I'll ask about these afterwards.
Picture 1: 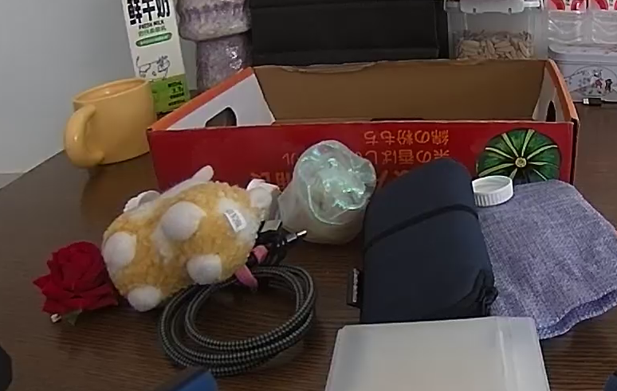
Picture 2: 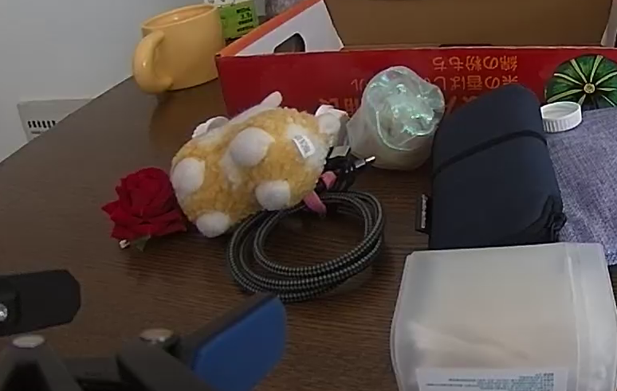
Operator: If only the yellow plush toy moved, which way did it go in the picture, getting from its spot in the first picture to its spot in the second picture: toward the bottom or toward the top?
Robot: toward the top
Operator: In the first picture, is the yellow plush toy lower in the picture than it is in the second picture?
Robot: yes
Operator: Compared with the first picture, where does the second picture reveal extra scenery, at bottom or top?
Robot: bottom
